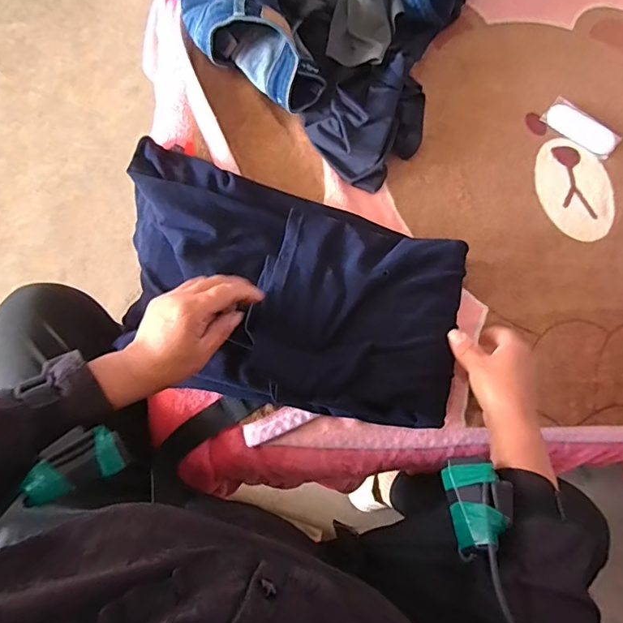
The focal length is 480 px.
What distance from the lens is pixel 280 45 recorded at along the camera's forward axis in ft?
1.85

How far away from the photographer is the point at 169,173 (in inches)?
21.93

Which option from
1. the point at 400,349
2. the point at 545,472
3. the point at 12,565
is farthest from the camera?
the point at 400,349

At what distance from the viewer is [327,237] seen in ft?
1.74

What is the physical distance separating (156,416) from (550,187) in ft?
1.82

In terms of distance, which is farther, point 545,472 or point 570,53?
point 570,53

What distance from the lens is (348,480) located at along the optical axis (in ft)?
1.95

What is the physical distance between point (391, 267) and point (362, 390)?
13.4 centimetres

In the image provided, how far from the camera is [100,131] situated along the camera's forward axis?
1023 millimetres

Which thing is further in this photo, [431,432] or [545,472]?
[431,432]

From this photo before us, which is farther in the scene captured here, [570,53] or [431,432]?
[570,53]

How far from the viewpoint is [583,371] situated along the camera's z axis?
1.784 ft

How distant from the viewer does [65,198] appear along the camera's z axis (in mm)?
982

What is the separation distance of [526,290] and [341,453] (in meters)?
0.29

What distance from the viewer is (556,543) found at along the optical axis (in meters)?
0.34

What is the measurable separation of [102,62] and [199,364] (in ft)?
3.14

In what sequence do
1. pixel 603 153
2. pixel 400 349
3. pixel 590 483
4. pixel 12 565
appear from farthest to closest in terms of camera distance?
1. pixel 590 483
2. pixel 603 153
3. pixel 400 349
4. pixel 12 565

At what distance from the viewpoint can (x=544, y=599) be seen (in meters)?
0.33

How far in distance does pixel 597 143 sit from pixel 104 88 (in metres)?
0.97

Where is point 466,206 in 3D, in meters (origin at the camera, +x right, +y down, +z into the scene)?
(0.192, -0.131, 0.591)

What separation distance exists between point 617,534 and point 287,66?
3.203 ft

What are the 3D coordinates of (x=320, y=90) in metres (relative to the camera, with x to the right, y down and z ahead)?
(0.012, -0.281, 0.604)

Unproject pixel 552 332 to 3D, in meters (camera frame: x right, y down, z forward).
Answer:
(0.279, 0.025, 0.551)
